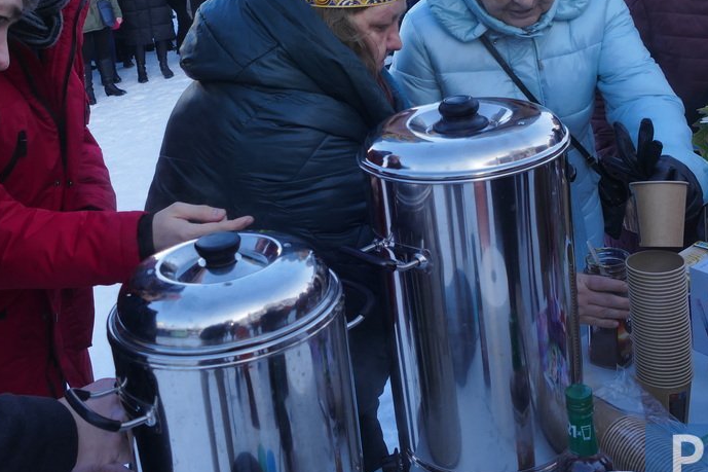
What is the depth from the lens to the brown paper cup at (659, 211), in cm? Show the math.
Edge pixels: (658, 180), (658, 248)
True size across the view ≈ 10.7 cm
Size in pixels = 248 − 180 = 68 px
Focal length ≈ 780 px
Distance = focal length × true size / size in pixels = 780 × 10.7 / 68 = 122.7 cm
